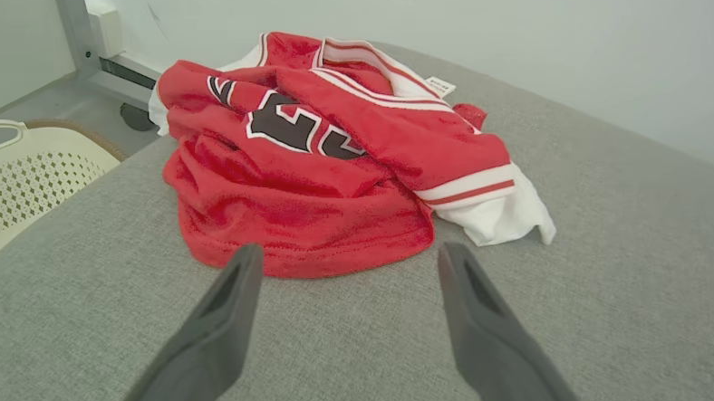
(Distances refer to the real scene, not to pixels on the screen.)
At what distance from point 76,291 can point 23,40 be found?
68.2 cm

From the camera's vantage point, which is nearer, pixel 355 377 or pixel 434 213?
pixel 355 377

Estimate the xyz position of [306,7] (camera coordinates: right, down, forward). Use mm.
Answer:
(-73, -280, 659)

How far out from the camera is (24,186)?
602mm

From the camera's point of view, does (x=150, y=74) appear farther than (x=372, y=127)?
Yes

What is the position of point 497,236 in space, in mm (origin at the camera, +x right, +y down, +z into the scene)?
(82, 21, 256)

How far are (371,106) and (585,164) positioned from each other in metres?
0.180

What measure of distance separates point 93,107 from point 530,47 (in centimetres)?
77.3

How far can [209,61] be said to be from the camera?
2.571 ft

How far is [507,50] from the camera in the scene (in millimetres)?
576

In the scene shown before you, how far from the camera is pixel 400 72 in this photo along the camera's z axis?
0.311 m

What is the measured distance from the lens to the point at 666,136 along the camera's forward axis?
54.7 centimetres

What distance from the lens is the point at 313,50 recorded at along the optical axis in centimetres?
39.0

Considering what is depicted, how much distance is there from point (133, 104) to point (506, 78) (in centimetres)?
63.2

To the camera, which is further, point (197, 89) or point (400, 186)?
point (197, 89)

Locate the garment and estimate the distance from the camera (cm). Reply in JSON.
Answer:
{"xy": [308, 198], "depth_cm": 21.8}

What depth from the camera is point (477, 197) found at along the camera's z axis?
0.247 m

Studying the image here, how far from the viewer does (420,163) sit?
0.810 ft
